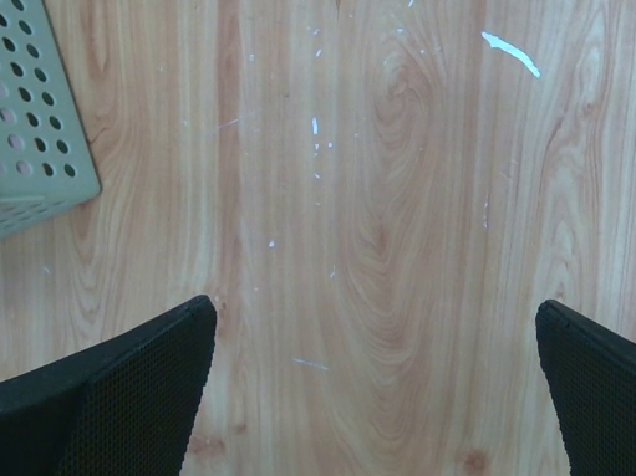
Input: Is it the case that the surface at (447, 245) is closer to the camera than the surface at (229, 395)?
(A) No
(B) Yes
Output: B
Input: Tell me how far into the scene the surface at (426, 282) sits, measured from the camera.
(A) 34.8 inches
(B) 19.4 inches
(C) 10.8 inches
(D) 6.0 inches
Output: C
Input: For this image, determine the depth of the surface at (533, 109).
(A) 2.4 inches
(B) 9.6 inches
(C) 4.8 inches
(D) 1.2 inches
Output: B
Input: The surface at (520, 224) is how far from the camera?
(A) 4.9 inches
(B) 9.9 inches
(C) 3.4 inches
(D) 6.9 inches
Output: B
Input: Depth of the surface at (263, 465) from the viewer?
(A) 12.9 inches
(B) 7.5 inches
Output: A
